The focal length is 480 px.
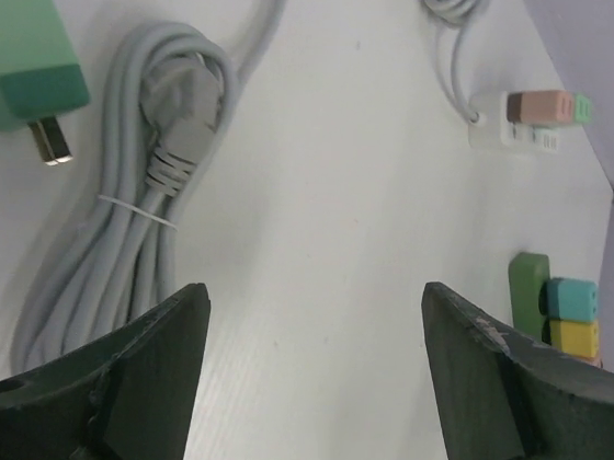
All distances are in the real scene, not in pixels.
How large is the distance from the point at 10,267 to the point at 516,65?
1.663 ft

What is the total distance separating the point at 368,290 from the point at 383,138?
111 millimetres

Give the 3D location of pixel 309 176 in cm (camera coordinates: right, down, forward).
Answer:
(0.2, -3.3, 29.5)

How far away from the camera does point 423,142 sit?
1.257 feet

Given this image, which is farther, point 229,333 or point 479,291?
point 479,291

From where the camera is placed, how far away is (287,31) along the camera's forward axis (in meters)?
0.276

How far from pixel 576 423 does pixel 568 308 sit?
50.7 centimetres

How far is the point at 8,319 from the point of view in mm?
184

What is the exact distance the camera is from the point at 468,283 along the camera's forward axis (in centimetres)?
44.9

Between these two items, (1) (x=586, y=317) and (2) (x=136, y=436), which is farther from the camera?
(1) (x=586, y=317)

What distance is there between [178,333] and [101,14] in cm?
15.5

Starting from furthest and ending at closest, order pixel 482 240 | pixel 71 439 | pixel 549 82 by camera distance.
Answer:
pixel 549 82 > pixel 482 240 > pixel 71 439

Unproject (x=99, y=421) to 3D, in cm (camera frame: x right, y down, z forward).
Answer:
(-3.3, 3.1, 7.6)

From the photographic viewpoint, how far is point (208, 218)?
0.245m

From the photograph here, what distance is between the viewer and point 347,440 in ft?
1.096

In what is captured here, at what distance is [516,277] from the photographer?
510 millimetres

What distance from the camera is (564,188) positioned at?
63.2 cm

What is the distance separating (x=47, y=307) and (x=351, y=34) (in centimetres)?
24.3

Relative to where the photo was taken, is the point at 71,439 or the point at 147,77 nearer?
the point at 71,439

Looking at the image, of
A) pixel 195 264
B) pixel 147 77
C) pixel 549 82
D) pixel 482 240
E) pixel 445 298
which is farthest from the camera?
pixel 549 82

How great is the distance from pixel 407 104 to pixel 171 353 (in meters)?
0.302

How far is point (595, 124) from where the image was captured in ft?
2.334

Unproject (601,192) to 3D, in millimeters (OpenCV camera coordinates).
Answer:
(485, -62, 760)
